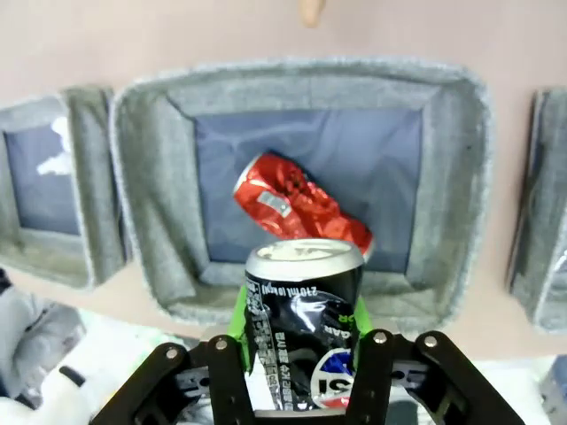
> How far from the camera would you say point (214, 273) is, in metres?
0.345
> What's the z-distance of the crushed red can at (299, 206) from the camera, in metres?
0.267
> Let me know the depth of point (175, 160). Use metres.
0.305
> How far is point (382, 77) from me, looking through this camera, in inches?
9.4
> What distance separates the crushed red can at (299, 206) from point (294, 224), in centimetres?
1.5
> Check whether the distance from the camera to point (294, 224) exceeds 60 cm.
no
